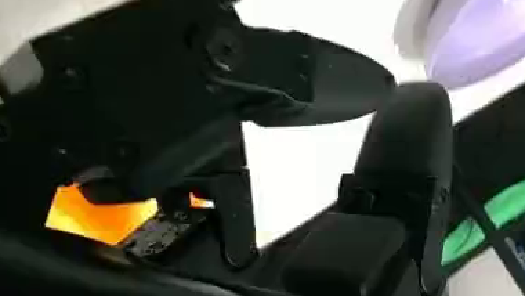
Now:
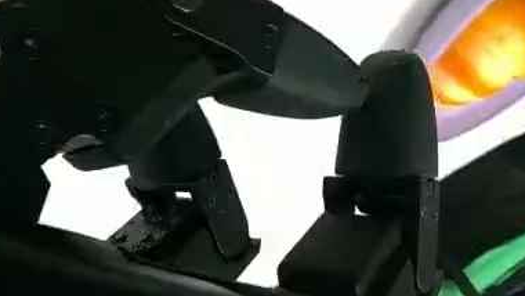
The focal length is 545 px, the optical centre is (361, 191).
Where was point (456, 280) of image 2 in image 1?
[475, 215]
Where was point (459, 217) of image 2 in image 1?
[479, 153]
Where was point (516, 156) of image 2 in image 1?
out of view
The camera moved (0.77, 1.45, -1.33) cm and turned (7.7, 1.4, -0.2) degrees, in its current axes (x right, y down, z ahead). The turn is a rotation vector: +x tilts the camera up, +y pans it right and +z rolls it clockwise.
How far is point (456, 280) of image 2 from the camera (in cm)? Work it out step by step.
In image 1: (475, 215)
Lens distortion: small
Without the rotation = (475, 215) rotated by (-7.7, -1.4, 0.2) degrees = (463, 289)
Parallax in y = 289 - 280 = 9 px, too small to triangulate
Depth by eye ≈ 91.3 cm
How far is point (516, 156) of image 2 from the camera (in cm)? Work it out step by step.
In image 1: out of view, so can't triangulate
Depth by eye ≈ 100.7 cm
